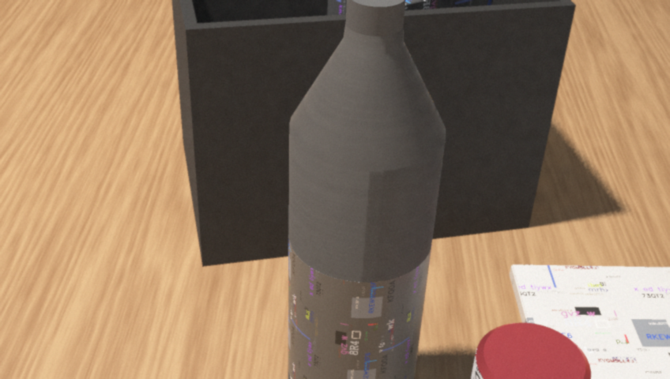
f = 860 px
**Question:** Which is nearest the camera out of the bottle seen at (362, 204) and pixel (419, 320)?
**Answer:** The bottle seen at (362, 204)

**Question:** Pixel (251, 133) or pixel (404, 343), farther from camera?
**Answer:** Pixel (251, 133)

**Question:** Which is closer to where the photo was taken from, pixel (275, 86) or pixel (427, 177)?
**Answer:** Pixel (427, 177)

